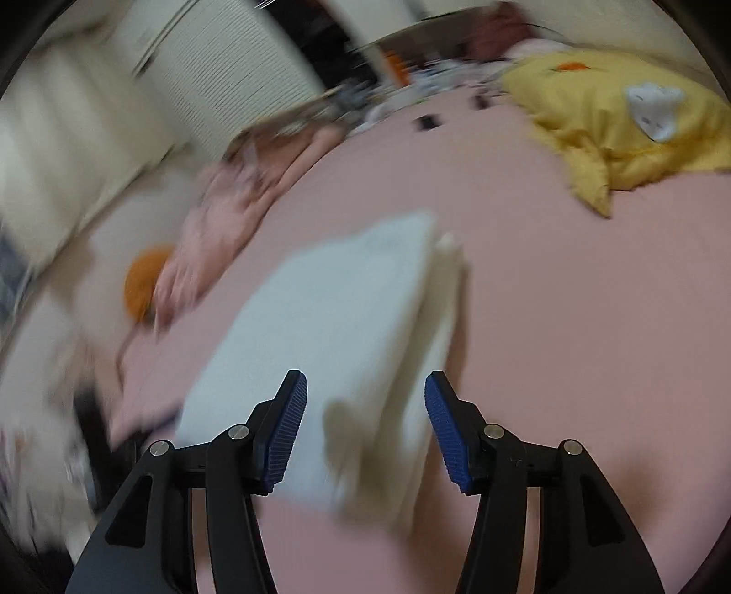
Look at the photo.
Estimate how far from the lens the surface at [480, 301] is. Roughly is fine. approx. 23 cm
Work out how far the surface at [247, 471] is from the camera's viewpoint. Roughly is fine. approx. 6 cm
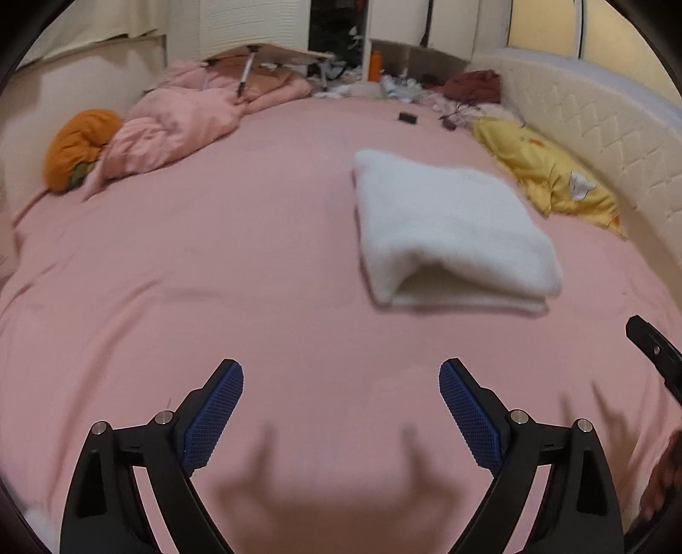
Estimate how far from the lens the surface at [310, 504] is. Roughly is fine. approx. 13 cm
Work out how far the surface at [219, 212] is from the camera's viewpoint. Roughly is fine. approx. 34 cm
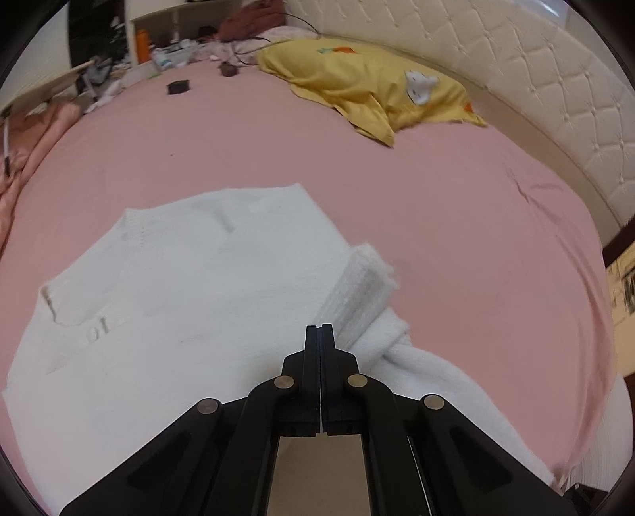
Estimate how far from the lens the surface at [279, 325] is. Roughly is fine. approx. 17 cm
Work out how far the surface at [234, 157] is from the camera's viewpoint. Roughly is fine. approx. 30 cm
